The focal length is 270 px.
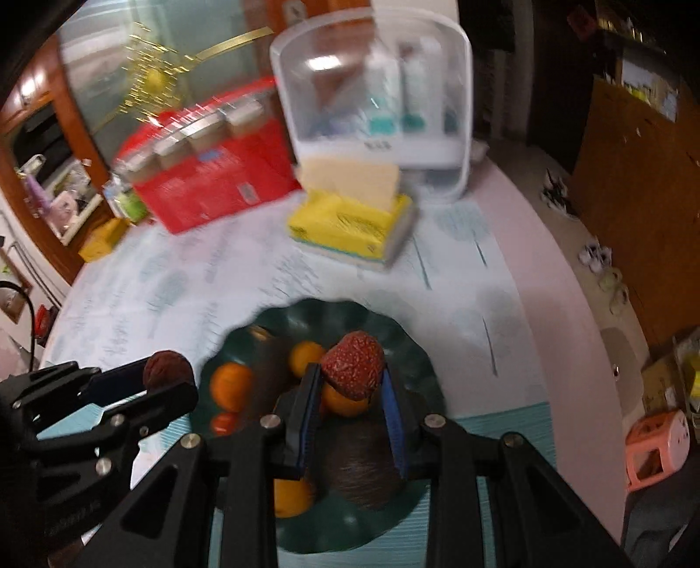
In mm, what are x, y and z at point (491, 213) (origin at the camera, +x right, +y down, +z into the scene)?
(210, -130, 347)

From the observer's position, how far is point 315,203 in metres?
0.295

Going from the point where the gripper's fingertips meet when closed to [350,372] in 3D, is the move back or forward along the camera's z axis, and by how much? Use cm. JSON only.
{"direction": "back", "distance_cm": 1.9}

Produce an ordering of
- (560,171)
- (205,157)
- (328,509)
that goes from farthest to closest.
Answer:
1. (560,171)
2. (205,157)
3. (328,509)

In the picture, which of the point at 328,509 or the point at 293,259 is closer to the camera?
the point at 328,509

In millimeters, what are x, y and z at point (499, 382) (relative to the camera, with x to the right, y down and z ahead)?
(139, 77, 214)

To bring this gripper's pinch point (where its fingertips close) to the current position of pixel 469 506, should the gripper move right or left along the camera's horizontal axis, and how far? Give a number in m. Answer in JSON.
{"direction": "right", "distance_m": 0.026}

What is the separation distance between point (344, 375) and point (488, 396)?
0.171 metres

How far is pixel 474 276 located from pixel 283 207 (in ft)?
1.041

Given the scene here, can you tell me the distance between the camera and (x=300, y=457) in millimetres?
68

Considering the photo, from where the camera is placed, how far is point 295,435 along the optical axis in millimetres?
74

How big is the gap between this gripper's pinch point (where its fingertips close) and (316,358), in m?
0.101

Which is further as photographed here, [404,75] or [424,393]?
[404,75]

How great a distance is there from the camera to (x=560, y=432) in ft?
0.559

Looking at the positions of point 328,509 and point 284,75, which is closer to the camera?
point 328,509

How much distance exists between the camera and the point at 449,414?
207 millimetres

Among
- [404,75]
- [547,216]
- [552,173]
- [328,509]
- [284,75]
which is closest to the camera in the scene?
[328,509]

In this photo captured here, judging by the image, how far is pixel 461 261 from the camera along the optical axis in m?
0.303

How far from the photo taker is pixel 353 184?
0.985ft

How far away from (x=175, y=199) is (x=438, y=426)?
491 mm

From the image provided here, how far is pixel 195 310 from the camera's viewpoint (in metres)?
0.318

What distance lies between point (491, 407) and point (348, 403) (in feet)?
0.426

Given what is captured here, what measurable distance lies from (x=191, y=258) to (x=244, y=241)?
105mm

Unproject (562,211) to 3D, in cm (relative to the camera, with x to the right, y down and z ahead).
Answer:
(144.2, -61.1, 132.6)

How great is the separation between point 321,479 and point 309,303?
16.7cm

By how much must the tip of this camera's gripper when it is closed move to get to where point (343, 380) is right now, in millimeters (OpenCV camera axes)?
(-4, -3, -19)

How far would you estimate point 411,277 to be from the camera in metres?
0.298
